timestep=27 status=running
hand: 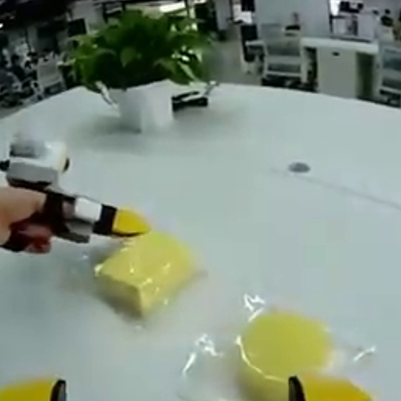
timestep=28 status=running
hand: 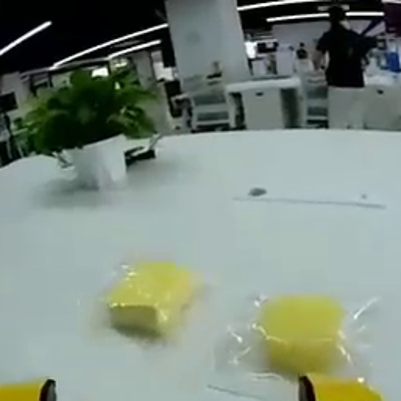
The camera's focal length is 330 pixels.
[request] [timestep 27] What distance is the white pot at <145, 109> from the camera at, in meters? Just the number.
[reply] 0.793
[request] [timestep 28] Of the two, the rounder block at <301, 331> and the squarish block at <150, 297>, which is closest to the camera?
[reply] rounder block
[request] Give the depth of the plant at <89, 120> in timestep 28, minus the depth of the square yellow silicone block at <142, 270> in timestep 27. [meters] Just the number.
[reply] 0.420
